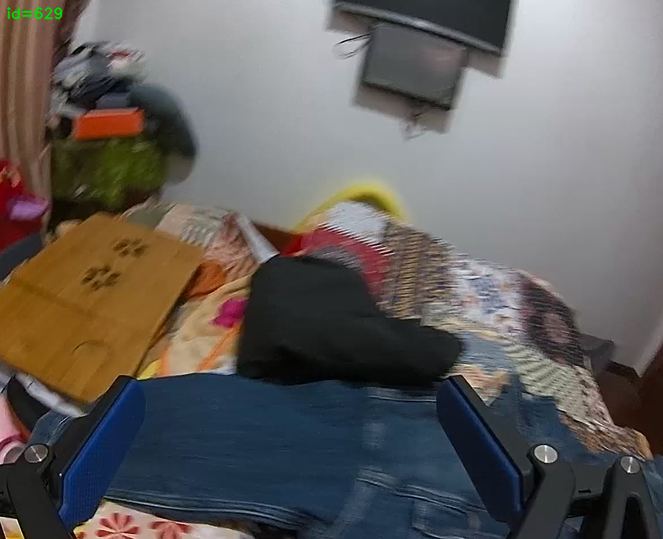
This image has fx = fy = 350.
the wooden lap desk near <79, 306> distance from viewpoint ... 483 mm
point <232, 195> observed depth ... 1617 mm
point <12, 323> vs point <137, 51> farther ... point <137, 51>
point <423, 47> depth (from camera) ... 1145 mm
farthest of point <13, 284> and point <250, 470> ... point <13, 284>
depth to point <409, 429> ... 348 mm
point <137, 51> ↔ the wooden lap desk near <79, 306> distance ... 1389 mm
